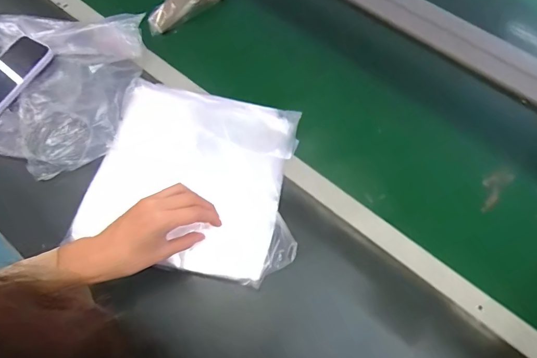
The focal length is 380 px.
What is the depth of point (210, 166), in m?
0.501
